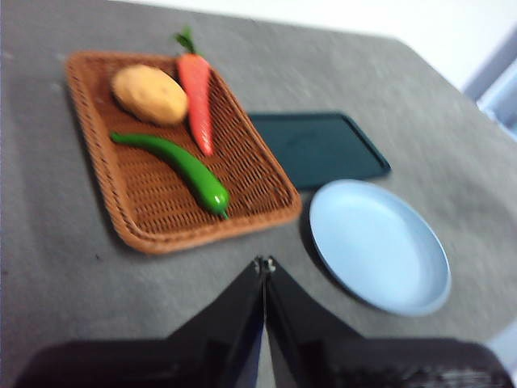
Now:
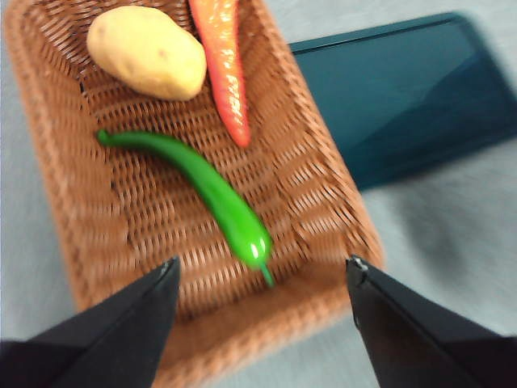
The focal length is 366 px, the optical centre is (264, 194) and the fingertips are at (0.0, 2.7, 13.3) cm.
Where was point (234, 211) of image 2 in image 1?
[204, 177]
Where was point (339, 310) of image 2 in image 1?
[273, 219]
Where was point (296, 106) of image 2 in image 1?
[243, 126]
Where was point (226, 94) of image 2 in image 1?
[198, 121]
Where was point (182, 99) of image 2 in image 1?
[170, 122]
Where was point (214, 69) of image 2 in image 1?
[192, 107]
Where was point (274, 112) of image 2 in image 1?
[228, 134]
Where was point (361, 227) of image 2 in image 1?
[286, 185]
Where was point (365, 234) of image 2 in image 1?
[289, 189]
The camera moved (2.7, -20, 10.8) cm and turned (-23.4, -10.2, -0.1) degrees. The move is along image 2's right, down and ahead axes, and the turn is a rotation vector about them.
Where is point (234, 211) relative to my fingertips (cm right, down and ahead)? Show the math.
Same point in image 1: (204, 177)
Lens distortion: small
Corrected for the turn = (204, 177) rotated by (23.4, 10.2, 0.1) degrees = (268, 16)
Parallax in y = 16 − 211 = -195 px
Pixels from centre = 16 − 194 = -178 px
Depth = (focal length × move down − pixels from centre × move ahead) ÷ parallax = (366 × (-20) − (-178) × 10.8) ÷ (-195) = (-7320 − (-1922.4)) ÷ (-195) = -5397.6 ÷ (-195) = 27.7 cm
Right of the camera = (x − centre x) × depth ÷ focal length = (234 − 264) × 27.7 ÷ 366 = -2.3 cm
Down from the camera = (y − centre y) × depth ÷ focal length = (211 − 194) × 27.7 ÷ 366 = 1.3 cm
Offset = (right, down, depth) − fingertips = (-2.3, 1.3, 27.7) − (0.0, 2.7, 13.3) = (-2.3, -1.4, 14.4) cm
Between the fingers? no
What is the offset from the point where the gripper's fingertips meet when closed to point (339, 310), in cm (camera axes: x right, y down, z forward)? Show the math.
Same point in image 1: (273, 219)
Lens distortion: small
Corrected for the turn = (273, 219) rotated by (23.4, 10.2, 0.1) degrees = (343, 63)
Parallax in y = 63 − 310 = -247 px
Pixels from centre = 63 − 194 = -131 px
Depth = (focal length × move down − pixels from centre × move ahead) ÷ parallax = (366 × (-20) − (-131) × 10.8) ÷ (-247) = (-7320 − (-1414.8)) ÷ (-247) = -5905.2 ÷ (-247) = 23.9 cm
Right of the camera = (x − centre x) × depth ÷ focal length = (339 − 264) × 23.9 ÷ 366 = 4.9 cm
Down from the camera = (y − centre y) × depth ÷ focal length = (310 − 194) × 23.9 ÷ 366 = 7.6 cm
Offset = (right, down, depth) − fingertips = (4.9, 7.6, 23.9) − (0.0, 2.7, 13.3) = (4.9, 4.9, 10.6) cm
Between the fingers? no
